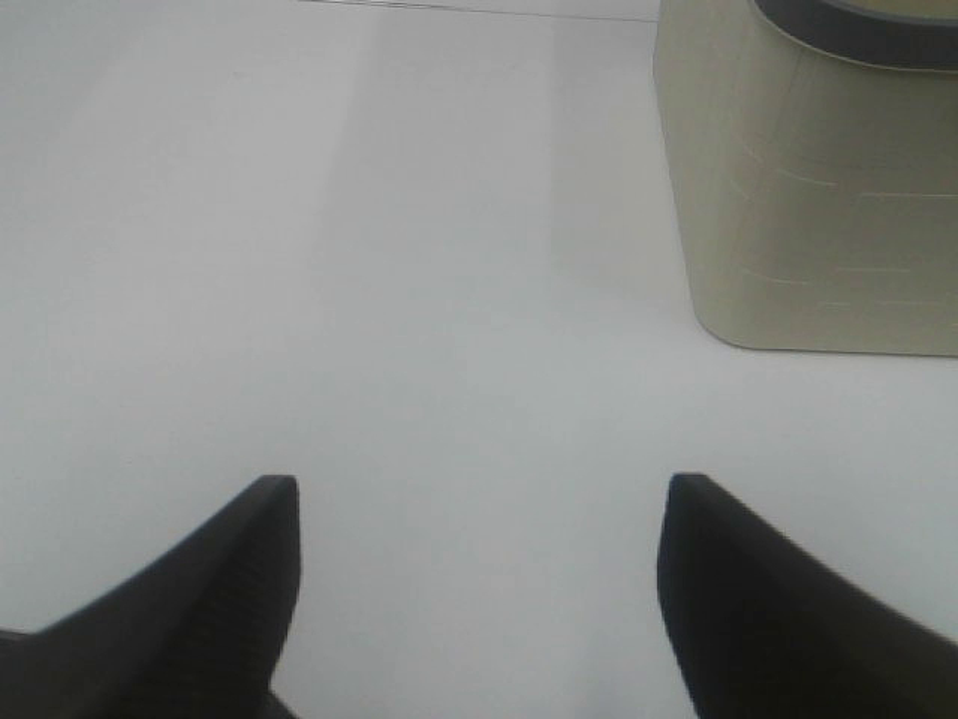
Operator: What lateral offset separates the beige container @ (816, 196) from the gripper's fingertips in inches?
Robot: Right: 6.2 inches
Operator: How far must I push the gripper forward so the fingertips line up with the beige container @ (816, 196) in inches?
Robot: Approximately 9.3 inches
